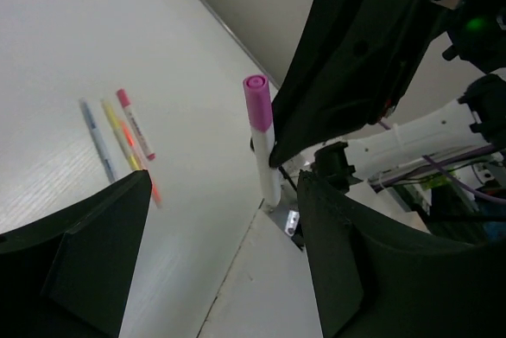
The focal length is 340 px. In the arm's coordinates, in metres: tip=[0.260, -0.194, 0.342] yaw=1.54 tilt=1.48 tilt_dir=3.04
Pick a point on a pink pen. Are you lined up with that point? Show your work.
Pink pen: pixel (256, 84)
Going straight down, the gripper lands at: (52, 289)
Error right in the picture ≈ 0.010 m
Error up in the picture ≈ 0.048 m
Picture right, in the arm's axes = (cos(yaw), sin(yaw)) = (cos(1.54), sin(1.54)) = (0.031, 1.000)
Picture up, in the arm's axes = (-sin(yaw), cos(yaw)) = (-1.000, 0.031)
Move = error right × picture right + error up × picture up = 0.010 × (0.031, 1.000) + 0.048 × (-1.000, 0.031) = (-0.048, 0.011) m
Target = tip + move = (0.260, -0.194) + (-0.048, 0.011) = (0.212, -0.183) m
Length of the move = √((-0.048)² + 0.011²) = 0.049 m
Lined up (within 0.02 m)? 0.049 ≥ 0.02, so no
